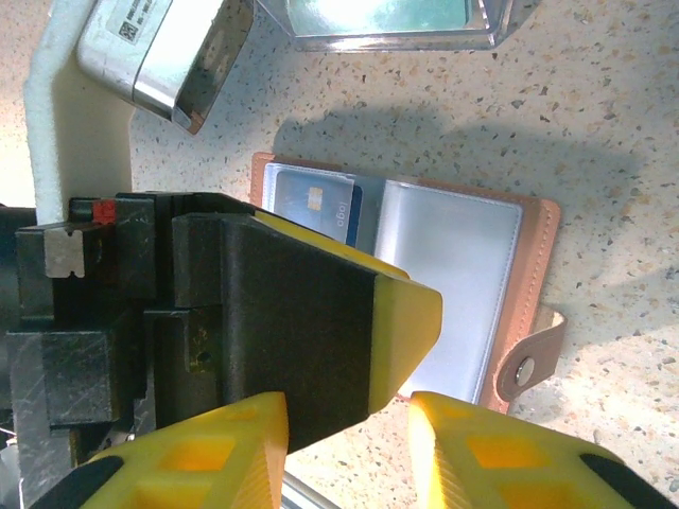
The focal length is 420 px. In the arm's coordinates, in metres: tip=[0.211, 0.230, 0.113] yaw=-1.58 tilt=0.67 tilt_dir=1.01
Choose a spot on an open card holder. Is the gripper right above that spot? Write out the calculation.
Open card holder: pixel (446, 265)
Where the gripper would land: (355, 406)
Error right in the image ~ -0.014 m (measured in the arm's xy plane; from this camera angle, the point appears right of the landing spot)
Error up in the image ~ 0.021 m
Image right, in the arm's axes = (cos(yaw), sin(yaw)) = (cos(-1.58), sin(-1.58)) = (-0.009, -1.000)
Image up, in the arm's axes = (-sin(yaw), cos(yaw)) = (1.000, -0.009)
Move = error right * image right + error up * image up = -0.014 * (-0.009, -1.000) + 0.021 * (1.000, -0.009) = (0.021, 0.014) m
Goal = tip + move = (0.211, 0.230) + (0.021, 0.014) = (0.232, 0.244) m
Length of the move = sqrt(0.021**2 + 0.014**2) = 0.025 m
Lined up (within 0.02 m)? 0.025 >= 0.02, so no
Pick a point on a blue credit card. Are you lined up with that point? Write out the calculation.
Blue credit card: pixel (318, 207)
Where the gripper would land: (355, 406)
Error right in the image ~ -0.077 m
Error up in the image ~ 0.046 m
Image right, in the arm's axes = (cos(yaw), sin(yaw)) = (cos(-1.58), sin(-1.58)) = (-0.009, -1.000)
Image up, in the arm's axes = (-sin(yaw), cos(yaw)) = (1.000, -0.009)
Move = error right * image right + error up * image up = -0.077 * (-0.009, -1.000) + 0.046 * (1.000, -0.009) = (0.047, 0.077) m
Goal = tip + move = (0.211, 0.230) + (0.047, 0.077) = (0.258, 0.307) m
Length of the move = sqrt(0.047**2 + 0.077**2) = 0.090 m
Lined up (within 0.02 m)? 0.090 >= 0.02, so no
